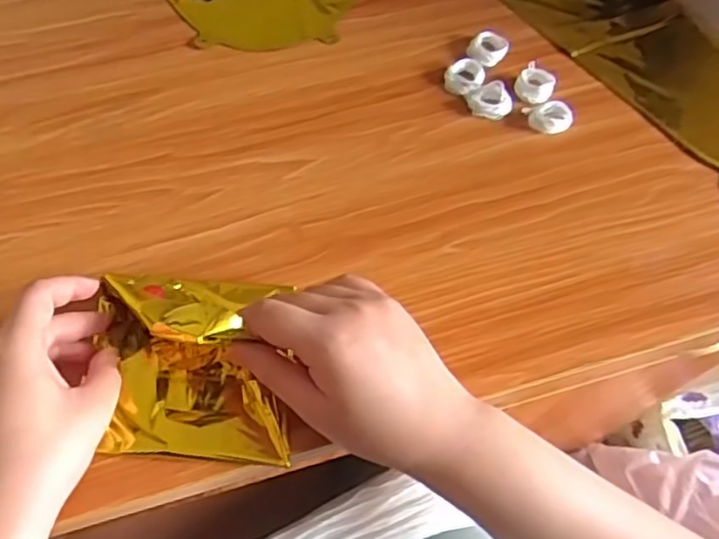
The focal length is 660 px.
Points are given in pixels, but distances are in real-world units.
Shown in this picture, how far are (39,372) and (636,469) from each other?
0.833 m

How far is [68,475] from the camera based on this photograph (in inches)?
12.03

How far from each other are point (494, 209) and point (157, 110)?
0.257 metres

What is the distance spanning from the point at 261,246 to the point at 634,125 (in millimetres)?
299

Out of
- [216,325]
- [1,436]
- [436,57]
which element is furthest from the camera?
[436,57]

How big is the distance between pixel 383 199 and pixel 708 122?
320 mm

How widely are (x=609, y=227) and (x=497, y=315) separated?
0.109 m

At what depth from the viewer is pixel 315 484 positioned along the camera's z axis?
0.642 m

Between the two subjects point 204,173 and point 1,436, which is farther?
point 204,173

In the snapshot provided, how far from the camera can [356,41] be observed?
1.824ft

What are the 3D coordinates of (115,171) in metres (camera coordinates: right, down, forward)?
(-0.178, -0.071, 0.455)

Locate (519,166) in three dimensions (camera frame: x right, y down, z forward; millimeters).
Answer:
(109, -74, 508)

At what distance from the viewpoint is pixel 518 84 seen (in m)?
0.549

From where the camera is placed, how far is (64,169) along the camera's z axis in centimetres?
44.7

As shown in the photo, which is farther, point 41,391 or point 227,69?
point 227,69

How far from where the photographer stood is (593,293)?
18.52 inches

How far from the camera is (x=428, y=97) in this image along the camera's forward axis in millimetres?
532

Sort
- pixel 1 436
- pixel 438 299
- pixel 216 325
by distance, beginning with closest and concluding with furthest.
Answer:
1. pixel 1 436
2. pixel 216 325
3. pixel 438 299

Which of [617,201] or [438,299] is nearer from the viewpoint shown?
[438,299]

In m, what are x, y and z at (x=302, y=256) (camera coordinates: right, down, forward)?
(-0.041, -0.009, 0.445)

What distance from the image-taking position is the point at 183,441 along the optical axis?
0.368 metres

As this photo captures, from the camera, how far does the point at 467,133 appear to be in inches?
20.27

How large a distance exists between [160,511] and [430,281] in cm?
36.0
